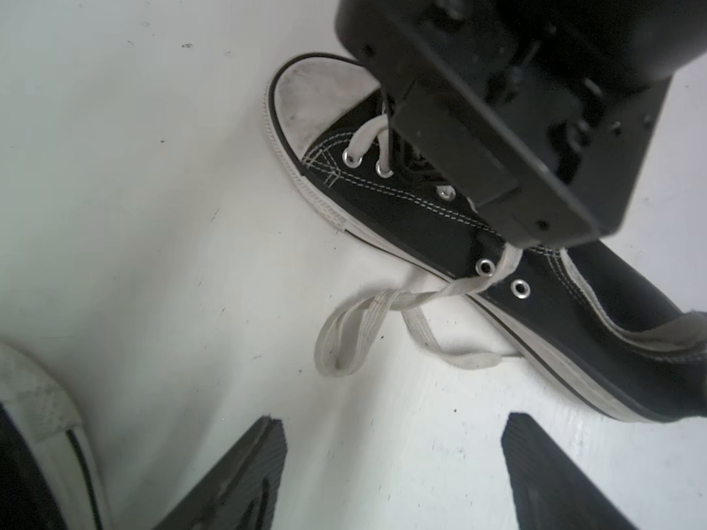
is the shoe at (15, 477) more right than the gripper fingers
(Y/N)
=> N
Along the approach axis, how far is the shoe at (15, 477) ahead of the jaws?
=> 7mm
